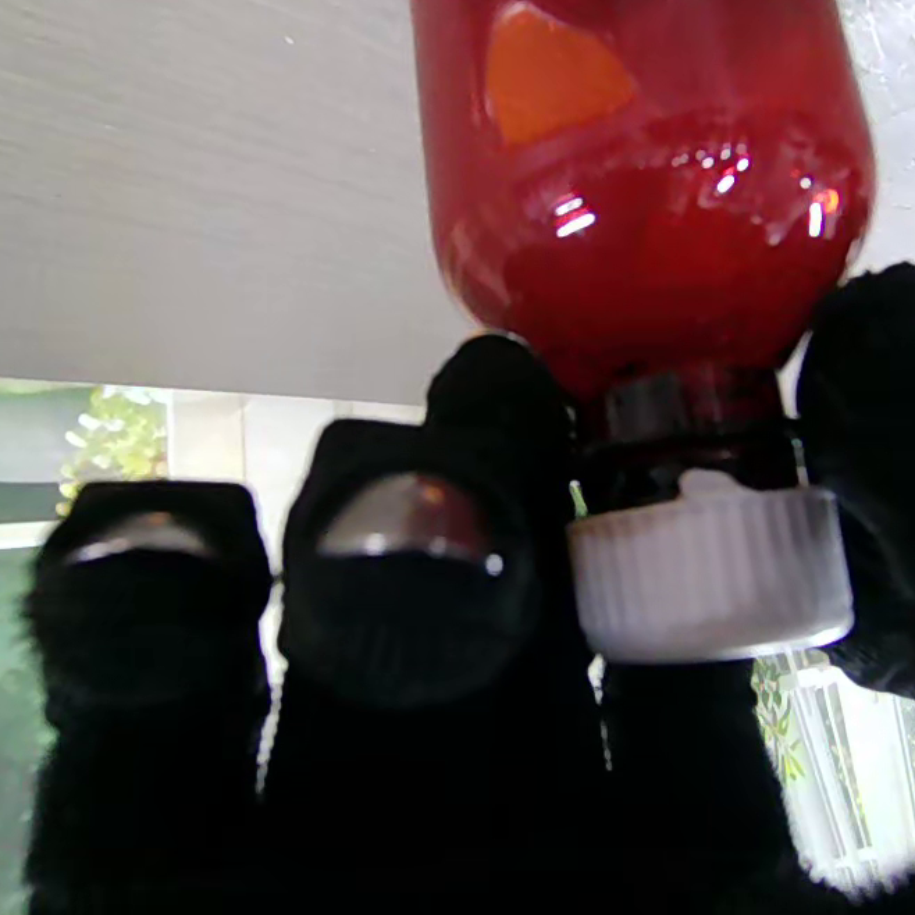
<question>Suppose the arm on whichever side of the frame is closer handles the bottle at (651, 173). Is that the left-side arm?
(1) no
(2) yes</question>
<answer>1</answer>
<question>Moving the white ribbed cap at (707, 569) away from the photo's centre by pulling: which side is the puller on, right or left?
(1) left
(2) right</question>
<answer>2</answer>
